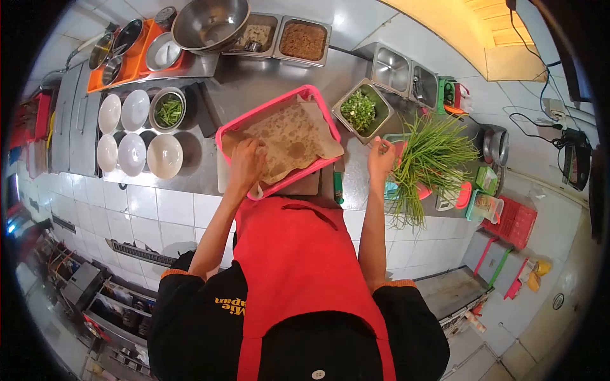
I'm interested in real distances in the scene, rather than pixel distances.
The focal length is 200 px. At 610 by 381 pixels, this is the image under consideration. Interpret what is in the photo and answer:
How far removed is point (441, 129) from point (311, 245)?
57.8 centimetres

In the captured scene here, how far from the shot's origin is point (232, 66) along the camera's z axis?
560 mm

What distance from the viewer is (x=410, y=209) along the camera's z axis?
0.613m

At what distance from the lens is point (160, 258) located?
1.586 meters

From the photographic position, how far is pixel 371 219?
48.1 cm

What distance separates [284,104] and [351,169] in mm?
338

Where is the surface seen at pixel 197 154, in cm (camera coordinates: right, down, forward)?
(-37.1, -13.8, 58.8)

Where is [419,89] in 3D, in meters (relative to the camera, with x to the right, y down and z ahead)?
(0.465, -0.429, 0.616)

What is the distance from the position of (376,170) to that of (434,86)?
24.63 inches

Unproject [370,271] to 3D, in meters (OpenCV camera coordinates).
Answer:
(0.161, 0.194, 0.445)

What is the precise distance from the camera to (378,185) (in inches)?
18.83

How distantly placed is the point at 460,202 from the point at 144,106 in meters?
1.548

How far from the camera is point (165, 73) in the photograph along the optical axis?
38.8cm

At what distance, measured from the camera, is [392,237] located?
193.8cm

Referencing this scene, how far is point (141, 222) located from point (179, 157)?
159.2cm

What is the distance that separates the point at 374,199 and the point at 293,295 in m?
0.334

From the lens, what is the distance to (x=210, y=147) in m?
0.592

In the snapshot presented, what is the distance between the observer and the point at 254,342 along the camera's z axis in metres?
0.170
